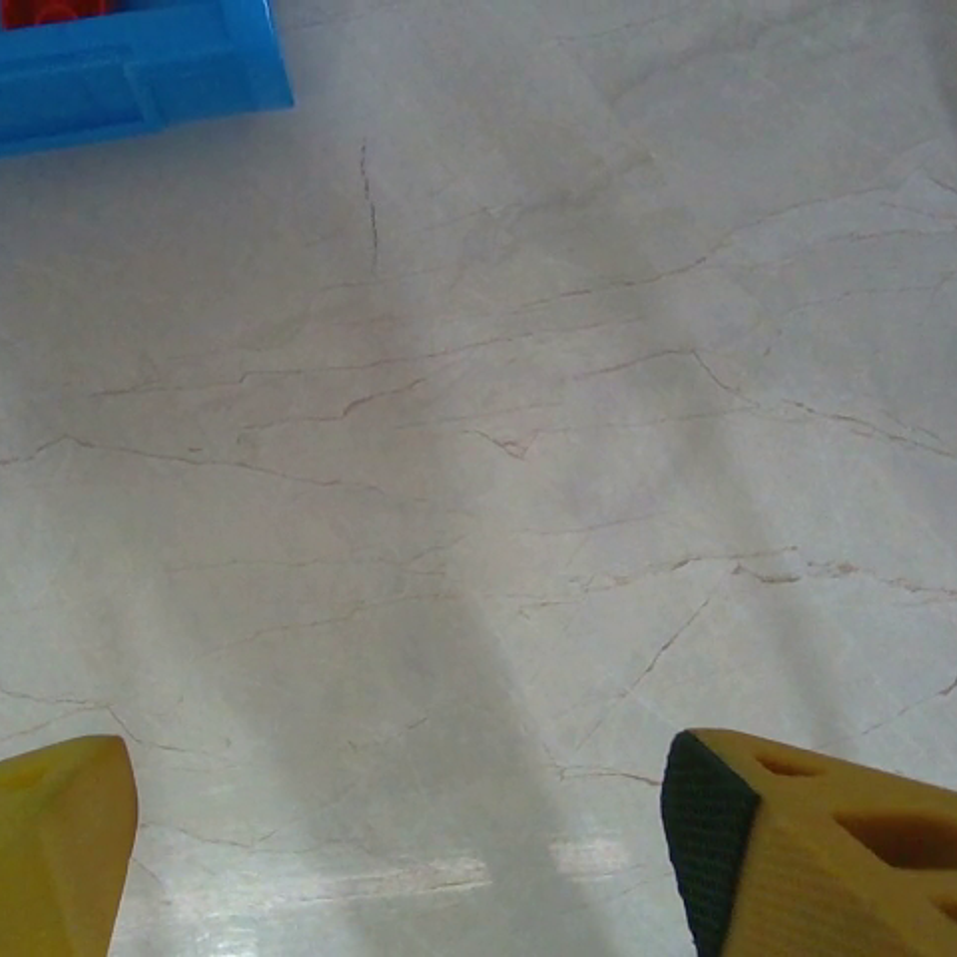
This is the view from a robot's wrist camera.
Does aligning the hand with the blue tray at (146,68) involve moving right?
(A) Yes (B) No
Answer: (B) No
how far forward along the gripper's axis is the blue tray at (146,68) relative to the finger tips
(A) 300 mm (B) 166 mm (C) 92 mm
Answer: (B) 166 mm
